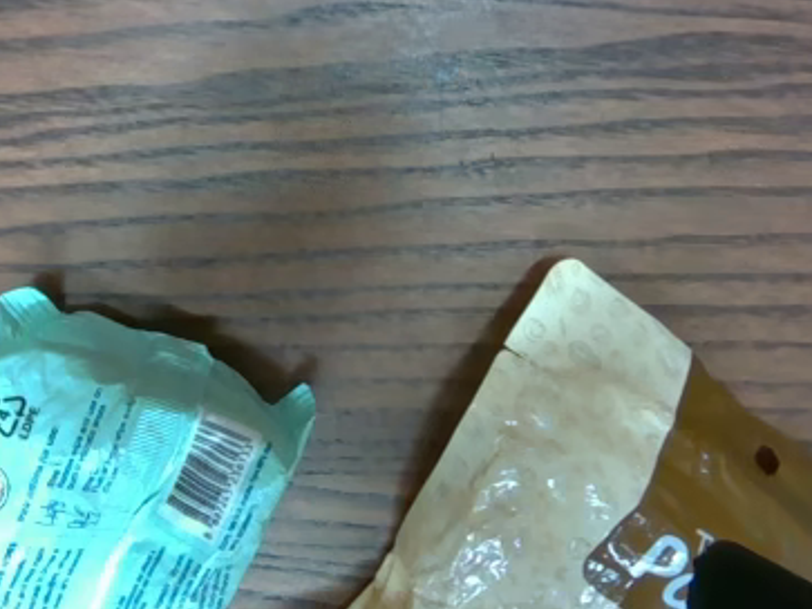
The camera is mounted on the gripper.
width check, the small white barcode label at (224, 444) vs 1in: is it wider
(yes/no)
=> No
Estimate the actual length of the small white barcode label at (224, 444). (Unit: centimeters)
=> I'd say 2.8cm.
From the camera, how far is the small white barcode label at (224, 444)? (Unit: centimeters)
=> It's roughly 16.8cm from the lens.
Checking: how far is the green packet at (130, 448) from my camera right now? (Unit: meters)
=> That's 0.166m.
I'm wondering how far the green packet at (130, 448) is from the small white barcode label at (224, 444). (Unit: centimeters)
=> About 2.1cm.
